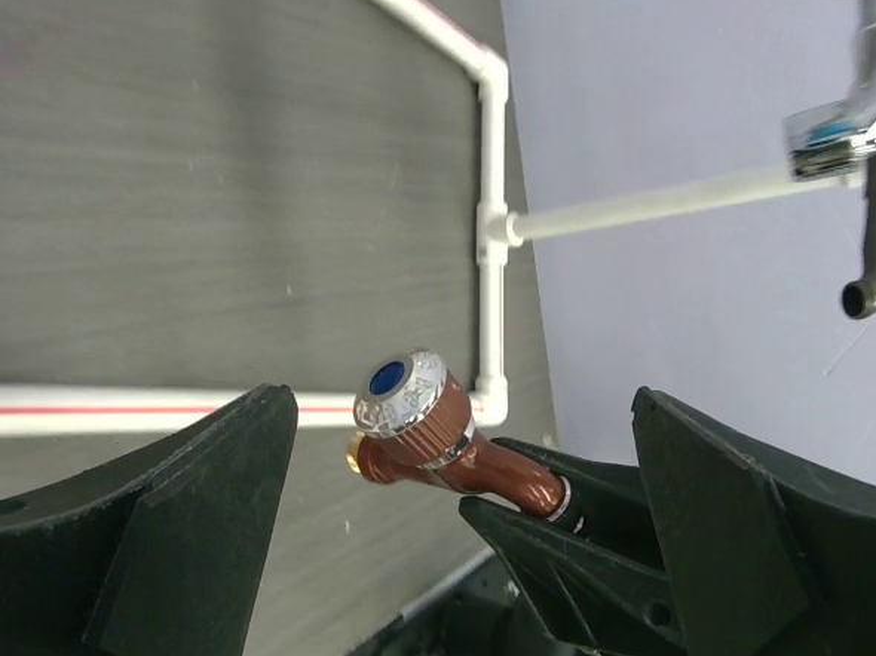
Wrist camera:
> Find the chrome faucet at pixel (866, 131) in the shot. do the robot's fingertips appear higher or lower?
Lower.
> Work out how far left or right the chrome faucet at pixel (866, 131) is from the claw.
Right 12.1 cm.
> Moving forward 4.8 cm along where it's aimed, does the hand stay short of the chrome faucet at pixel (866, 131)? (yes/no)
Yes.
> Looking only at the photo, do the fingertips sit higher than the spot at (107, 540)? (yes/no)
Yes.
